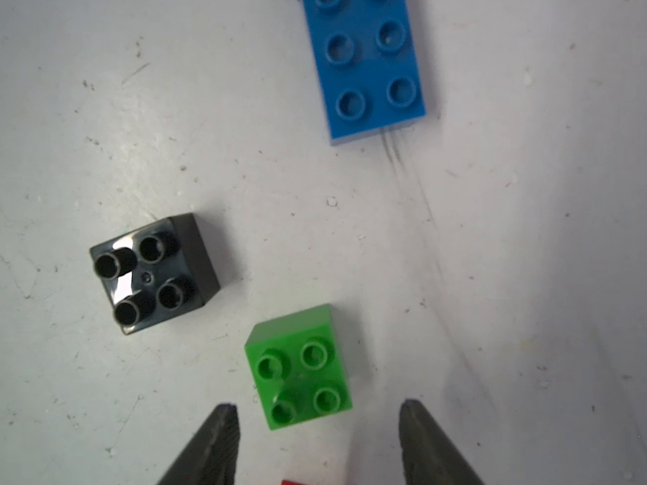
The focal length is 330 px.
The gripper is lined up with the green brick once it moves 0.8 centimetres to the left and 0.0 centimetres up.
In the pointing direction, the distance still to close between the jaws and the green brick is 2.3 centimetres.
